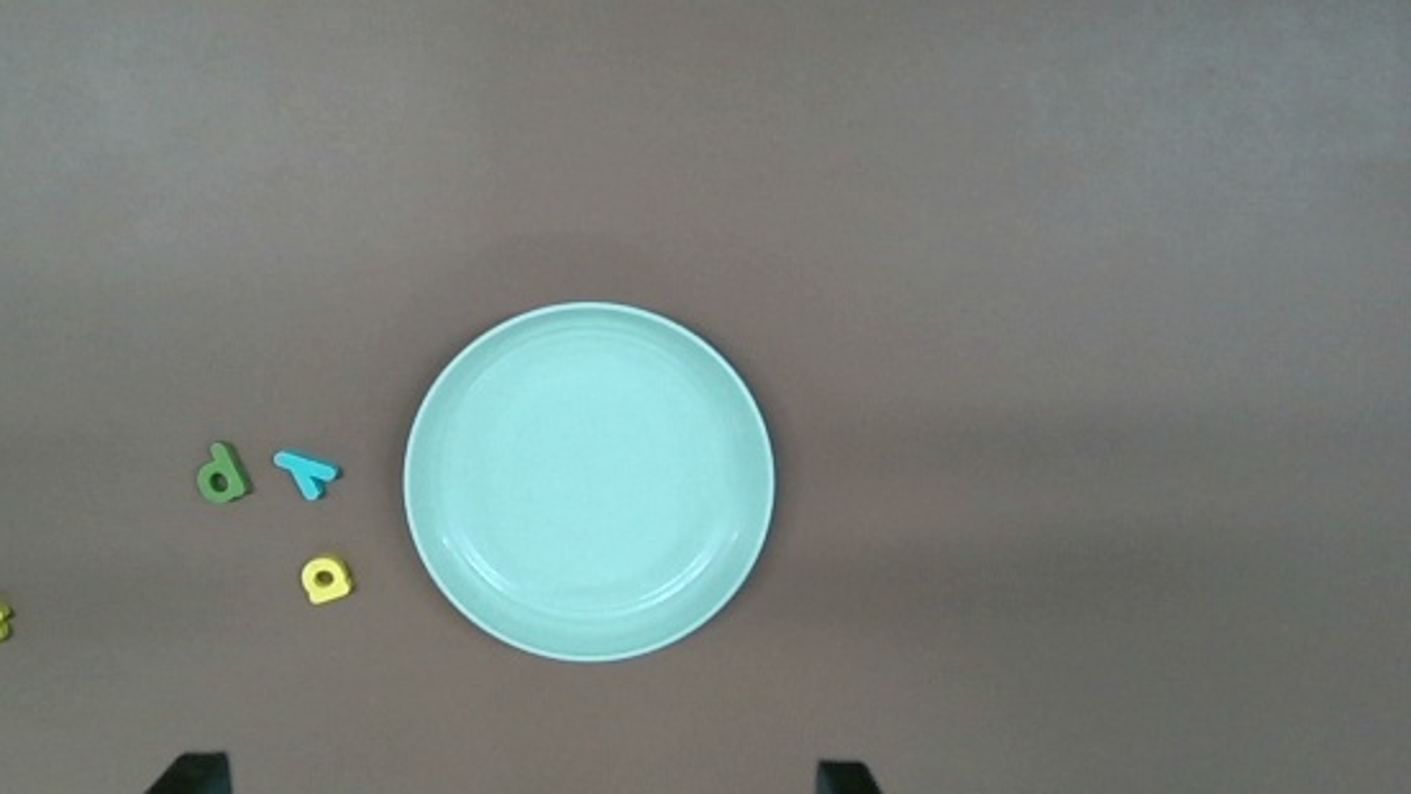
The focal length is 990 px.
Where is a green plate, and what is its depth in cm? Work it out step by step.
Pixel: (590, 477)
Edge pixels: (462, 610), (718, 354)
Size in the image = √((718 − 462)² + (610 − 354)²) = 362 px
Real size ≈ 20.0 cm
Depth = focal length × real size / size in the image = 990 × 20.0 / 362 = 54.7 cm
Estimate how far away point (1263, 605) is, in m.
0.562
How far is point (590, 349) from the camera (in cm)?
53.6
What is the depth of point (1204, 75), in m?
0.509
